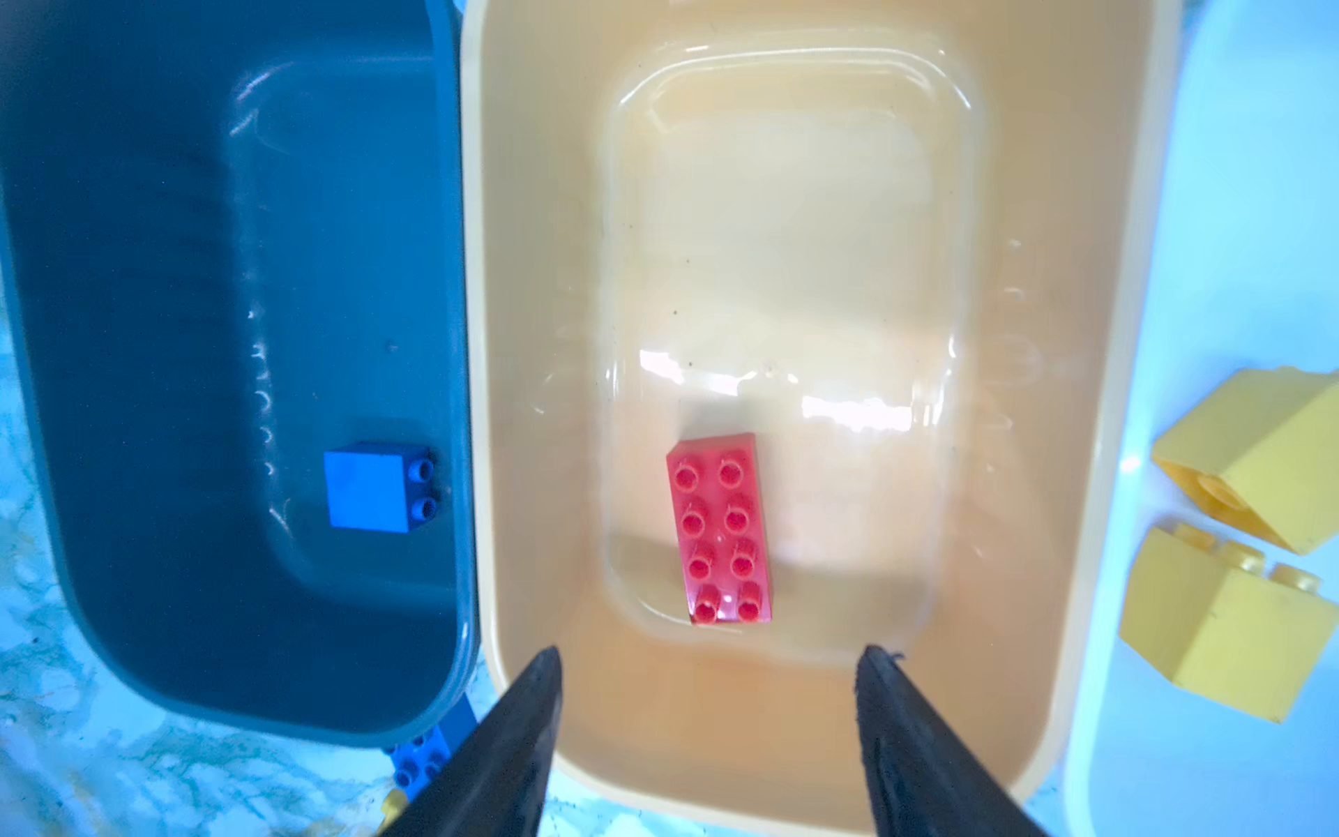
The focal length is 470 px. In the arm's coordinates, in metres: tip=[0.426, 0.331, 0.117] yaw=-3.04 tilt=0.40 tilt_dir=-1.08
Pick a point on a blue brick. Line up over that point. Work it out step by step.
Blue brick: at (379, 492)
Spot straight below the gripper: (730, 535)
Offset right in the picture ~ -0.147 m
Offset up in the picture ~ 0.007 m
Picture right, in the arm's axes = (cos(yaw), sin(yaw)) = (cos(-3.04), sin(-3.04)) = (-0.995, -0.101)
Picture up, in the arm's axes = (-sin(yaw), cos(yaw)) = (0.101, -0.995)
Move = offset right * picture right + offset up * picture up = -0.147 * (-0.995, -0.101) + 0.007 * (0.101, -0.995) = (0.147, 0.008) m
Goal = tip + move = (0.426, 0.331) + (0.147, 0.008) = (0.573, 0.339) m
Length of the move = sqrt(0.147**2 + 0.008**2) = 0.147 m
Lined up to begin with (within 0.02 m)? 0.147 >= 0.02, so no
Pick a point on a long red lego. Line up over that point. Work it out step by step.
Long red lego: at (713, 466)
Spot straight below the gripper: (730, 535)
Offset right in the picture ~ -0.006 m
Offset up in the picture ~ 0.023 m
Picture right, in the arm's axes = (cos(yaw), sin(yaw)) = (cos(-3.04), sin(-3.04)) = (-0.995, -0.101)
Picture up, in the arm's axes = (-sin(yaw), cos(yaw)) = (0.101, -0.995)
Move = offset right * picture right + offset up * picture up = -0.006 * (-0.995, -0.101) + 0.023 * (0.101, -0.995) = (0.008, -0.022) m
Goal = tip + move = (0.426, 0.331) + (0.008, -0.022) = (0.434, 0.309) m
Length of the move = sqrt(0.008**2 + (-0.022)**2) = 0.023 m
Lined up to begin with (within 0.02 m)? 0.023 >= 0.02, so no
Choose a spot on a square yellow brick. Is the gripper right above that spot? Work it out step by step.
Square yellow brick: at (1248, 455)
Spot straight below the gripper: (730, 535)
Offset right in the picture ~ 0.149 m
Offset up in the picture ~ 0.033 m
Picture right, in the arm's axes = (cos(yaw), sin(yaw)) = (cos(-3.04), sin(-3.04)) = (-0.995, -0.101)
Picture up, in the arm's axes = (-sin(yaw), cos(yaw)) = (0.101, -0.995)
Move = offset right * picture right + offset up * picture up = 0.149 * (-0.995, -0.101) + 0.033 * (0.101, -0.995) = (-0.145, -0.048) m
Goal = tip + move = (0.426, 0.331) + (-0.145, -0.048) = (0.281, 0.283) m
Length of the move = sqrt((-0.145)**2 + (-0.048)**2) = 0.153 m
Lined up (within 0.02 m)? 0.153 >= 0.02, so no
